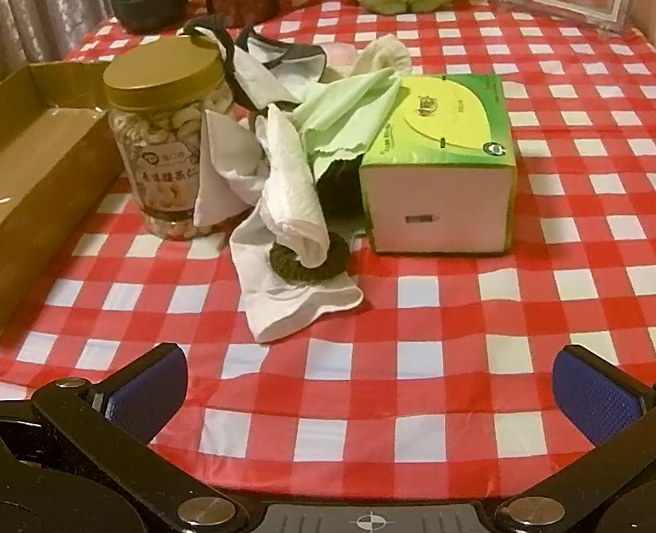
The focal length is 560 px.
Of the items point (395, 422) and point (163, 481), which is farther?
point (395, 422)

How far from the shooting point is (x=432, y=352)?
1.096 ft

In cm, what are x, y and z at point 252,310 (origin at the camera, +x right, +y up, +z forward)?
(-4.9, -2.9, 36.4)

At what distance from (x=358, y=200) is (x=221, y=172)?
109 millimetres

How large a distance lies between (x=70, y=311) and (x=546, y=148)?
0.422 meters

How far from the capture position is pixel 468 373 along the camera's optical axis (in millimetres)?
319

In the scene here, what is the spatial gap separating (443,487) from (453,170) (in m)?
0.187

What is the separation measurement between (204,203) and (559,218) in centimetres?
26.8

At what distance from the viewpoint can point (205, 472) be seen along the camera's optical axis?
11.60 inches

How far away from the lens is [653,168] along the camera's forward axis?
42.8 cm

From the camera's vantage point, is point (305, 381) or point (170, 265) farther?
point (170, 265)

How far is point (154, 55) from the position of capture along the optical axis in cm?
39.6

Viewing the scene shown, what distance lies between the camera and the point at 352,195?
438 millimetres

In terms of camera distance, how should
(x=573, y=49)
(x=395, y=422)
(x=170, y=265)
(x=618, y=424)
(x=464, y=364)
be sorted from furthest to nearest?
1. (x=573, y=49)
2. (x=170, y=265)
3. (x=464, y=364)
4. (x=395, y=422)
5. (x=618, y=424)

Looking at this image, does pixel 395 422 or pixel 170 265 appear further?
pixel 170 265

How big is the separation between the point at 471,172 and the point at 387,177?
53 millimetres

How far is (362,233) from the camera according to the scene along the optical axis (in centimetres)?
41.5

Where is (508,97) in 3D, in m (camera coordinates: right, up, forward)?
(0.184, 0.172, 0.536)

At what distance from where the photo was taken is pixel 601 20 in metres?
0.619

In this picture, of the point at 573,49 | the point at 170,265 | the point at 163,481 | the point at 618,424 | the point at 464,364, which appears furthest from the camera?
the point at 573,49

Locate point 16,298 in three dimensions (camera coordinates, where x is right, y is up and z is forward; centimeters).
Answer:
(-24.9, -3.0, 40.0)

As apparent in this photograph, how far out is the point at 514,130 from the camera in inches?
19.33

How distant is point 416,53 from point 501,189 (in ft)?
1.173
